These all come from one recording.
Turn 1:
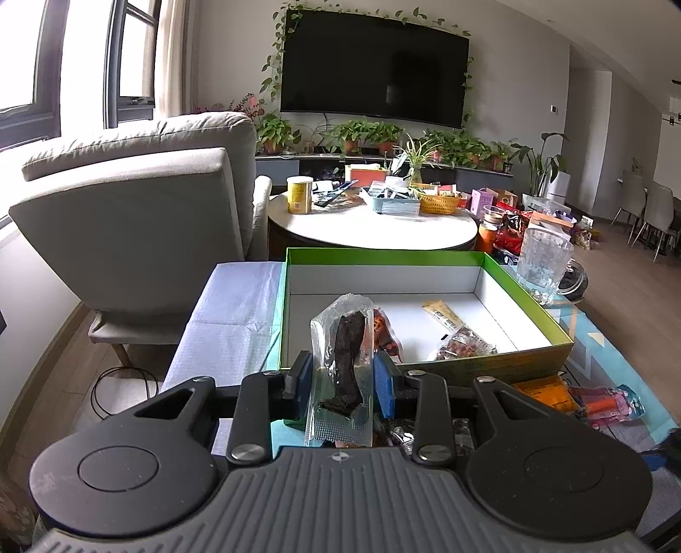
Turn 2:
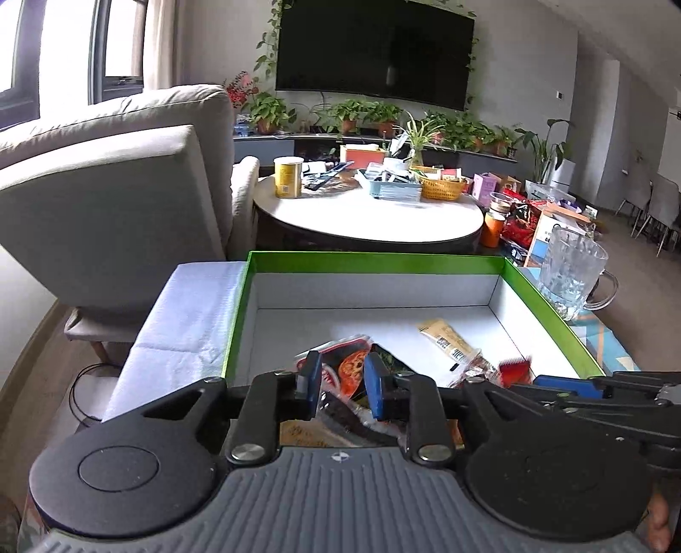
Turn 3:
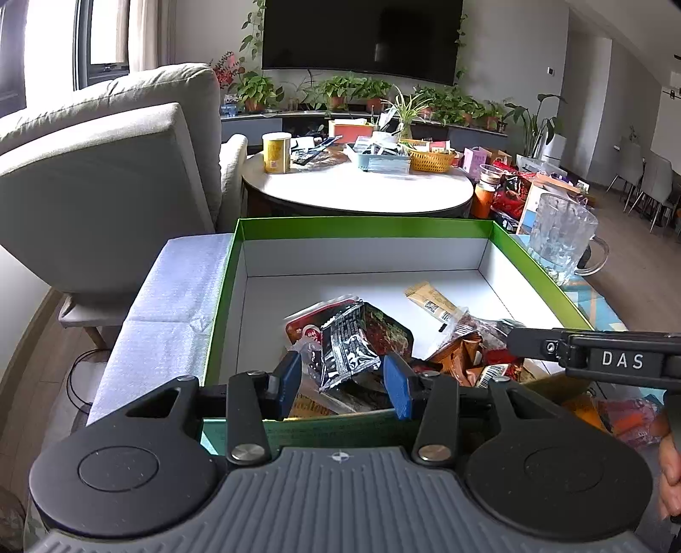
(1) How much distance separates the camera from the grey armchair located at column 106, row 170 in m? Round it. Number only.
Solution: 0.4
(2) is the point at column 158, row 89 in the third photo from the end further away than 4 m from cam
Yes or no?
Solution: no
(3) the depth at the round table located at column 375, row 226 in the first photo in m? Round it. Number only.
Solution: 1.0
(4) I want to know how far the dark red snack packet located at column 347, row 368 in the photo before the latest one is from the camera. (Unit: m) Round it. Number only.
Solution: 0.2
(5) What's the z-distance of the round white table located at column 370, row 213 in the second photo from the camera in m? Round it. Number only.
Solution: 0.9
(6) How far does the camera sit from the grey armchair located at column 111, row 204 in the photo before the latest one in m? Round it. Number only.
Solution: 0.4
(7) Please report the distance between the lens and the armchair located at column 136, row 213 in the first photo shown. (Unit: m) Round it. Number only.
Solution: 0.5
